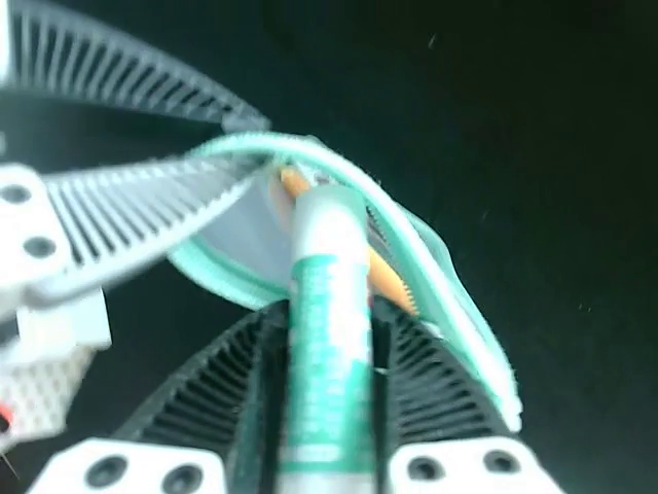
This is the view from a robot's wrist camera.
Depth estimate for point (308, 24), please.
Close to 0.36 m.

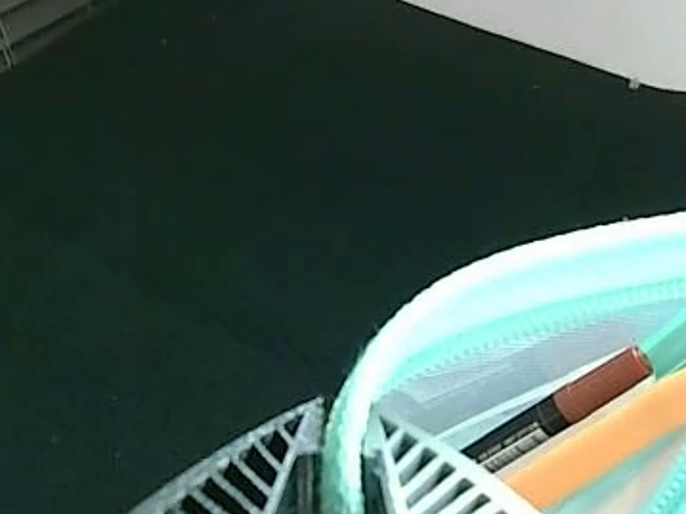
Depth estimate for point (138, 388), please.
Close to 0.39 m.

